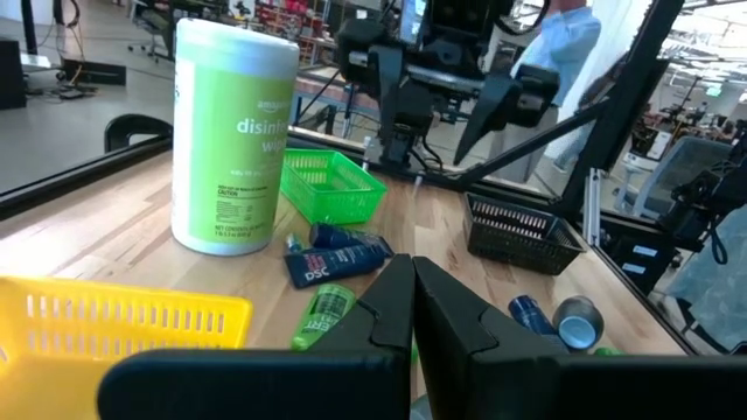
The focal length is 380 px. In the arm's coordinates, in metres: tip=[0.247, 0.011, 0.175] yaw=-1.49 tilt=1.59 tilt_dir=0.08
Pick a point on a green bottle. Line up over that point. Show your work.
Green bottle: pixel (333, 301)
Where the gripper would land: below the picture
Error right in the picture ≈ -0.016 m
Error up in the picture ≈ 0.193 m
Picture right, in the arm's axes = (cos(yaw), sin(yaw)) = (cos(-1.49), sin(-1.49)) = (0.081, -0.997)
Picture up, in the arm's axes = (-sin(yaw), cos(yaw)) = (0.997, 0.081)
Move = error right * picture right + error up * picture up = -0.016 * (0.081, -0.997) + 0.193 * (0.997, 0.081) = (0.191, 0.032) m
New position = tip + move = (0.247, 0.011) + (0.191, 0.032) = (0.438, 0.043) m
Distance to move = sqrt(0.191^2 + 0.032^2) = 0.194 m
Lined up already (within 0.02 m)? 0.194 >= 0.02, so no
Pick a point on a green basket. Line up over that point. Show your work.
Green basket: pixel (341, 202)
Where the gripper would land: below the picture
Error right in the picture ≈ -0.032 m
Error up in the picture ≈ 0.380 m
Picture right, in the arm's axes = (cos(yaw), sin(yaw)) = (cos(-1.49), sin(-1.49)) = (0.081, -0.997)
Picture up, in the arm's axes = (-sin(yaw), cos(yaw)) = (0.997, 0.081)
Move = error right * picture right + error up * picture up = -0.032 * (0.081, -0.997) + 0.380 * (0.997, 0.081) = (0.376, 0.063) m
New position = tip + move = (0.247, 0.011) + (0.376, 0.063) = (0.623, 0.074) m
Distance to move = sqrt(0.376^2 + 0.063^2) = 0.381 m
Lined up already (within 0.02 m)? 0.381 >= 0.02, so no
